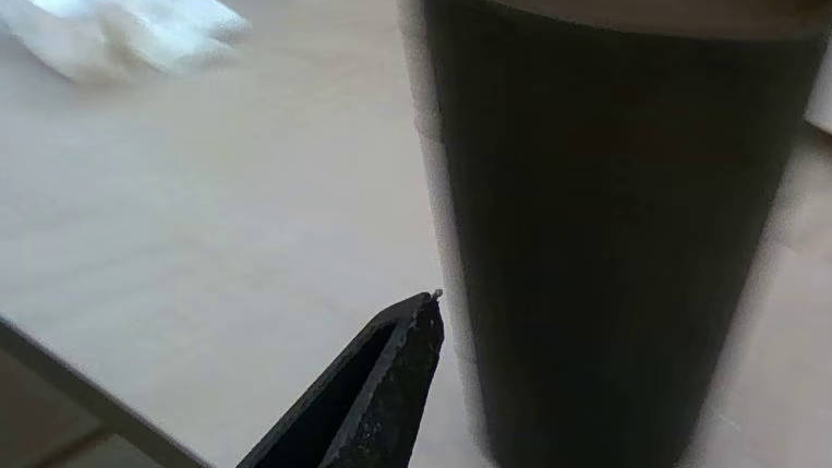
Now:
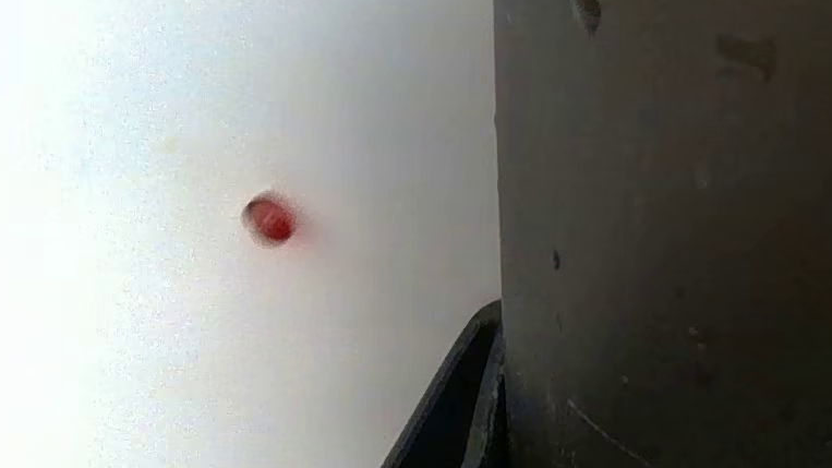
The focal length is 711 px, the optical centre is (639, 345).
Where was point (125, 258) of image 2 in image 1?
out of view
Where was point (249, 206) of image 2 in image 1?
out of view
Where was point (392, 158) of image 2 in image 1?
out of view
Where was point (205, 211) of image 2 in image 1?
out of view
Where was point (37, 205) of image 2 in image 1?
out of view
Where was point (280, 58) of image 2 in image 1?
out of view
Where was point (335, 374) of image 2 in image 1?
out of view
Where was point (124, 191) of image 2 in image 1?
out of view
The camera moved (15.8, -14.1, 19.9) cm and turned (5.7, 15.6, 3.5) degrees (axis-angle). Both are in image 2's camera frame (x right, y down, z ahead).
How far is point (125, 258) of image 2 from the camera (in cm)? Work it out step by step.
Same point in image 1: out of view, so can't triangulate
Estimated depth ~ 9.7 cm
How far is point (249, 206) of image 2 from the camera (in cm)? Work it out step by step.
Same point in image 1: out of view, so can't triangulate
Estimated depth ~ 9.9 cm
